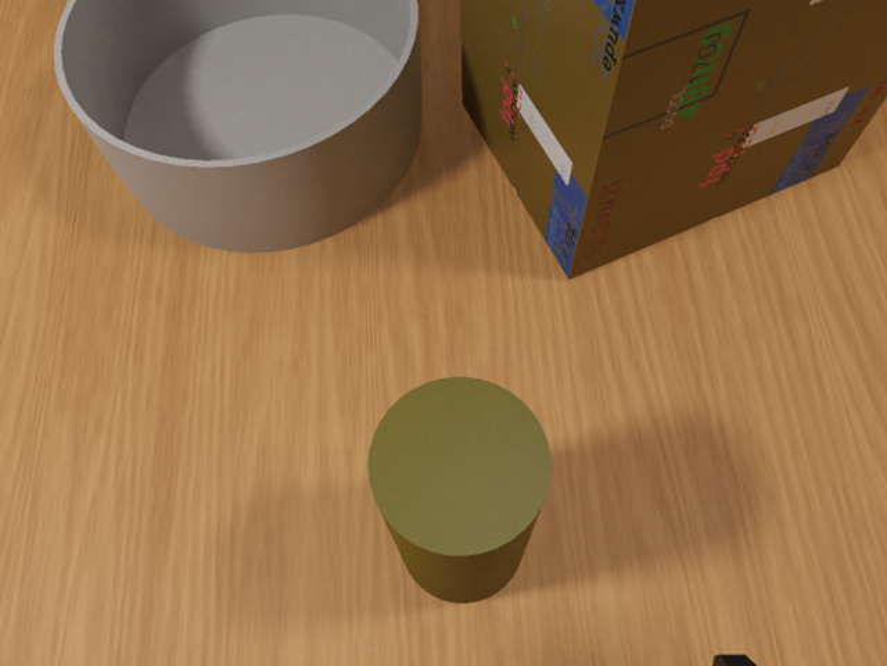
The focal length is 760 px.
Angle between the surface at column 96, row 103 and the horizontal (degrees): 89 degrees
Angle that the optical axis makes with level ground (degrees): 64 degrees
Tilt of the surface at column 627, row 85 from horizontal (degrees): 90 degrees
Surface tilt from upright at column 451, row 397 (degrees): 90 degrees
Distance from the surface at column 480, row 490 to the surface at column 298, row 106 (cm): 19 cm
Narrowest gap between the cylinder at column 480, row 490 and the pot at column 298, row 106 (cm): 9 cm
